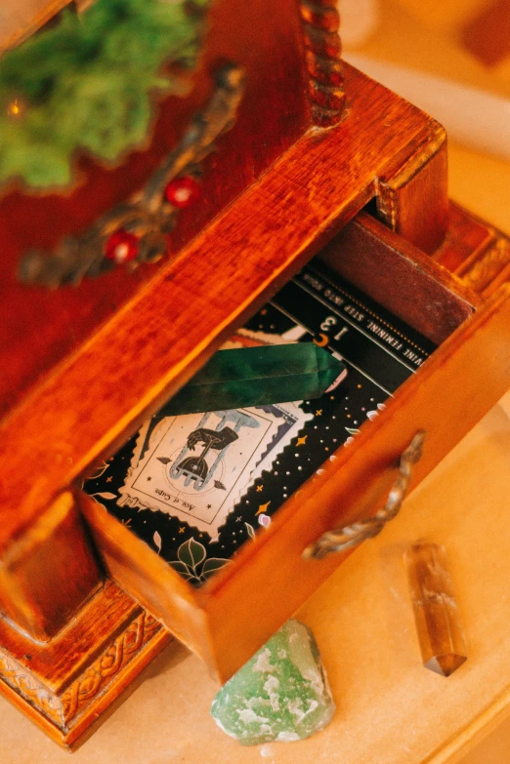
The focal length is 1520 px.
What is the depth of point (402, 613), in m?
0.564
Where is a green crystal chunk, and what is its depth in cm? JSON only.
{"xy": [257, 378], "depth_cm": 52.7}
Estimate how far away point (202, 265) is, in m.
0.494
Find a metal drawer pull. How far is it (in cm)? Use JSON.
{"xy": [379, 518], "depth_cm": 47.8}
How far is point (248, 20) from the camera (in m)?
0.457
